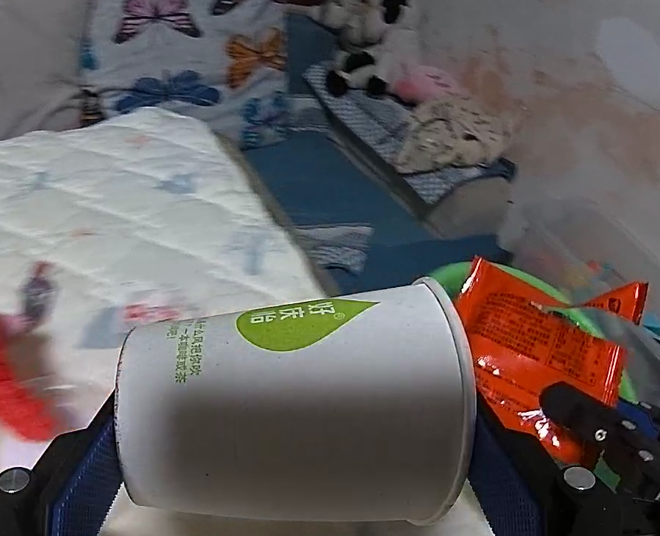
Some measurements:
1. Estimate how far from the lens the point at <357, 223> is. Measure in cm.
Its depth is about 102.9 centimetres.
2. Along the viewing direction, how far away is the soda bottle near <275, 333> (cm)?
I don't see a soda bottle.
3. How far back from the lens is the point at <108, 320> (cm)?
It's roughly 28.5 centimetres from the lens.
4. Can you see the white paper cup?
yes
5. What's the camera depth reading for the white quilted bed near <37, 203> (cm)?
35.4 centimetres.
